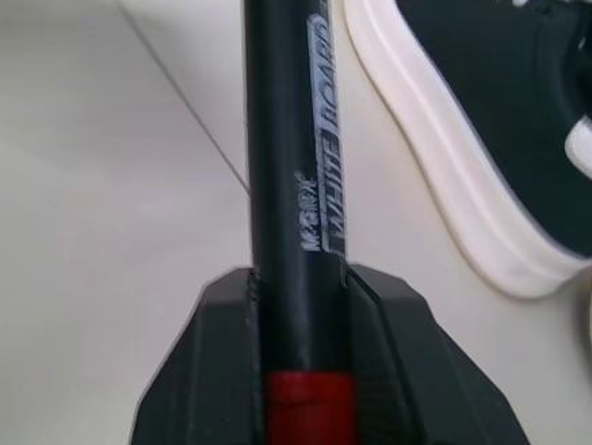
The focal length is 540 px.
In this photo, of the marker @ column 294, row 200 and the surface at column 535, row 164, the one closer to the camera is the marker @ column 294, row 200.
Measured from the camera, the surface at column 148, row 69 is 244 mm away.
Of the surface at column 283, row 243 and the surface at column 411, row 356, nearest the camera position is the surface at column 411, row 356.
The z-distance from the camera to the surface at column 283, row 8 is 103 mm.
The estimated depth of the surface at column 569, row 15 from the camera is 288 mm.
Looking through the camera, the surface at column 451, row 380 is about 65 mm away.
